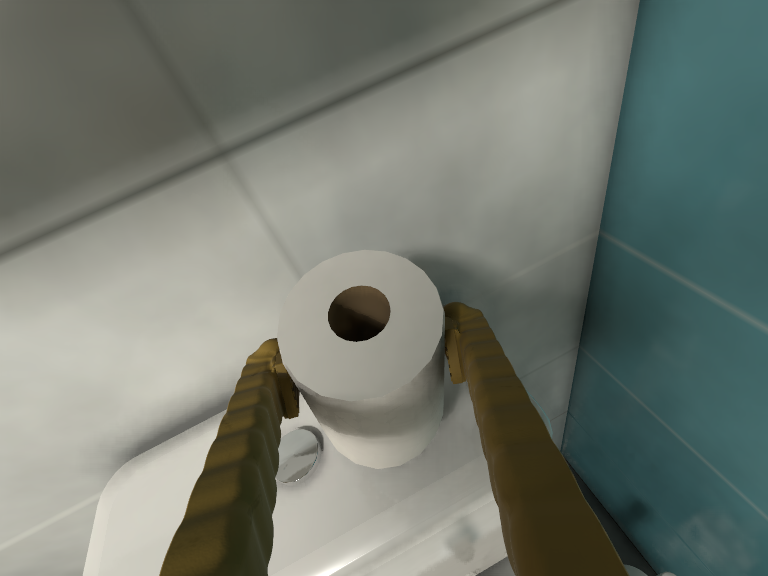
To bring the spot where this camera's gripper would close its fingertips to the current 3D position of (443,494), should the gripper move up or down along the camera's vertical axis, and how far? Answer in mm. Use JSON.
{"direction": "down", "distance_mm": 101}

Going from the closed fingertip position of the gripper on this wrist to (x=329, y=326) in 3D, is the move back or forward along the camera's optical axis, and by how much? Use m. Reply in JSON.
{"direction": "back", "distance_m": 0.042}

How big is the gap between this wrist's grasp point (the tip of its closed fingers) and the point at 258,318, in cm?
13.5

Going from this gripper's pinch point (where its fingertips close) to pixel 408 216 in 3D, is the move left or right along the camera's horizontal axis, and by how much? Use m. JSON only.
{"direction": "right", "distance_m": 0.031}

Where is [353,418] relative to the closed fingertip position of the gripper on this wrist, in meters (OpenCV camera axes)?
(-0.005, 0.021, -0.061)

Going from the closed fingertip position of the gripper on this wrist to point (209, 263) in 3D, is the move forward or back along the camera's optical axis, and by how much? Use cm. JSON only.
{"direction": "forward", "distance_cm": 3.9}

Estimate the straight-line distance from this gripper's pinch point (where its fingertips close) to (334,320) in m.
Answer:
0.038

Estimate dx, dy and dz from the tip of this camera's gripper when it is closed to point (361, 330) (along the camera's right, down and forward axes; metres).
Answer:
(-0.006, -0.013, 0.007)

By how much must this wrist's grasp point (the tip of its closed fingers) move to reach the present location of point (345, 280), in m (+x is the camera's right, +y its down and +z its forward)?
(-0.014, -0.046, -0.019)

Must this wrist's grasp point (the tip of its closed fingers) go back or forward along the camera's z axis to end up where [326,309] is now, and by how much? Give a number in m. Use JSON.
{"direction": "back", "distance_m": 0.033}

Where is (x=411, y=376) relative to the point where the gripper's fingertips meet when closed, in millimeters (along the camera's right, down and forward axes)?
(22, -1, -67)

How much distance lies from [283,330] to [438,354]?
0.083m

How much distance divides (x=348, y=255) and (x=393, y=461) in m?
0.130

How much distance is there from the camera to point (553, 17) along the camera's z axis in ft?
0.840

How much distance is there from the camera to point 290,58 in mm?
212

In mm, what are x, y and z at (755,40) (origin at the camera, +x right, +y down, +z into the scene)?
(235, -157, 224)

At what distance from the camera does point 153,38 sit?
0.185 metres

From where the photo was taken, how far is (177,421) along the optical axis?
35.4 cm

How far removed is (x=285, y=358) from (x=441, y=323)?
0.265 ft

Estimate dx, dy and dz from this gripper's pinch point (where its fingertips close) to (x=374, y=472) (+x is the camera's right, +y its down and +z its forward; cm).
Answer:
(0.2, 9.7, 3.5)
